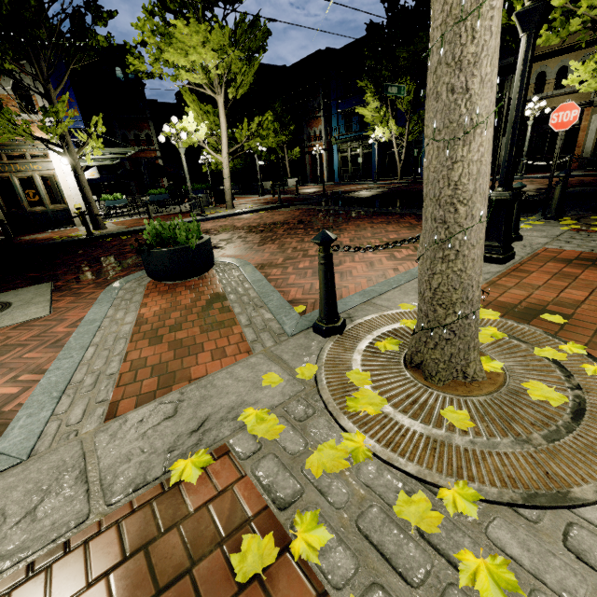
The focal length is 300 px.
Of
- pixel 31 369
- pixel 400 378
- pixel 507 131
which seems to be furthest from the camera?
pixel 507 131

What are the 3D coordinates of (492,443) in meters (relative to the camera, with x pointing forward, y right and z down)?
(1.47, 0.95, 0.71)

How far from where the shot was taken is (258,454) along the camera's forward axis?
1.55 metres

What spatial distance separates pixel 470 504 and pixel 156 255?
4.16 meters

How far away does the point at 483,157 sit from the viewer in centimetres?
145

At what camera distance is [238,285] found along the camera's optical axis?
4.00 meters

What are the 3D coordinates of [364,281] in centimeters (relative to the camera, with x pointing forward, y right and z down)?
(412, 91, -24)

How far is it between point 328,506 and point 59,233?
1468cm

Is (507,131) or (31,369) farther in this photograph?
(507,131)

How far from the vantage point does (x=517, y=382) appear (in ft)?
6.02

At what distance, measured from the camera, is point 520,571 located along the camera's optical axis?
1.02 m

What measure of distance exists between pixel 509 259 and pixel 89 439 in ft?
15.4

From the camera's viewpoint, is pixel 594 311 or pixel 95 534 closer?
pixel 95 534

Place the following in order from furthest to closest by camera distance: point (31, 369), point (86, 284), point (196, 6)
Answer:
point (196, 6), point (86, 284), point (31, 369)

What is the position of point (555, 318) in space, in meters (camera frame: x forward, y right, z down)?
(2.47, 2.13, 0.17)

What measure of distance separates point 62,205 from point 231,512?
16.2 meters

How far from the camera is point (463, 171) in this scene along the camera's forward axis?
146cm

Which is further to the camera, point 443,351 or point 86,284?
point 86,284

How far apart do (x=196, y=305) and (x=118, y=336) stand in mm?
885

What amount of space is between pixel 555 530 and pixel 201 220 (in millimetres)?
12371

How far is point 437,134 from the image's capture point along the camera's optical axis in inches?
58.0

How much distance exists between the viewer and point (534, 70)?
17641 millimetres

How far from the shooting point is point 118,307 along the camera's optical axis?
3688mm
